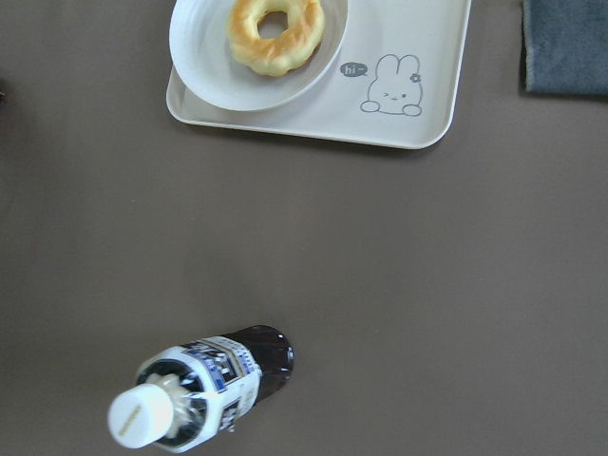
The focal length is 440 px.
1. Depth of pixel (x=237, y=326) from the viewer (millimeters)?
443
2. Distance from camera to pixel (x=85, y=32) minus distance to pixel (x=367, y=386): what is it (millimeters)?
144
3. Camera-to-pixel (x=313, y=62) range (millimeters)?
453
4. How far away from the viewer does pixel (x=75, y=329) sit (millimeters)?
491
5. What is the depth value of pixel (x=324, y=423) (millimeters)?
409
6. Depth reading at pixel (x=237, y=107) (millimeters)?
454
